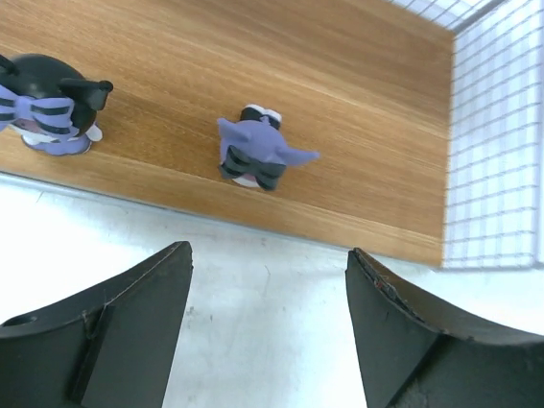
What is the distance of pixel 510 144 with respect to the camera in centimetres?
22.7

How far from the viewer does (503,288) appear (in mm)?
289

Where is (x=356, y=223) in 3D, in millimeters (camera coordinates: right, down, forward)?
(53, 12, 238)

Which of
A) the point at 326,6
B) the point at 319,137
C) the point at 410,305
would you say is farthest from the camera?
the point at 326,6

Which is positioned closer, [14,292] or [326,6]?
[14,292]

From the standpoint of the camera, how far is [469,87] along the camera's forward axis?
27.4 centimetres

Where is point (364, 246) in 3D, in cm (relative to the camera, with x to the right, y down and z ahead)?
(5.8, 2.7, 23.7)

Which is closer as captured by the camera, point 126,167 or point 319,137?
point 126,167

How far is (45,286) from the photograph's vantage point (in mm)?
185

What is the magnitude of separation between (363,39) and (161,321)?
23.6 centimetres

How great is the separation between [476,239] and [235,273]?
15.3 centimetres

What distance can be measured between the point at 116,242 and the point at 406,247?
178 mm

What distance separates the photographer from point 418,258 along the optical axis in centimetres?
25.0

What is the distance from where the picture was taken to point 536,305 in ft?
0.981

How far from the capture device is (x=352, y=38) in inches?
10.36

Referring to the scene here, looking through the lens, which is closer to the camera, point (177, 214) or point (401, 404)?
point (401, 404)

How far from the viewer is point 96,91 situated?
139 millimetres

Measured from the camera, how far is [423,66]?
0.283m

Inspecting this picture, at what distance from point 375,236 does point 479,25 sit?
18.6 cm

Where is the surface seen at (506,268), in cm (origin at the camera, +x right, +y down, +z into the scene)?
(13.4, 3.7, 21.0)

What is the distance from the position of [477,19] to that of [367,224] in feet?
0.611

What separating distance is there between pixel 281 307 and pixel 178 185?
0.093 metres

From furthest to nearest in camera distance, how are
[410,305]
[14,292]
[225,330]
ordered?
[225,330] > [14,292] > [410,305]
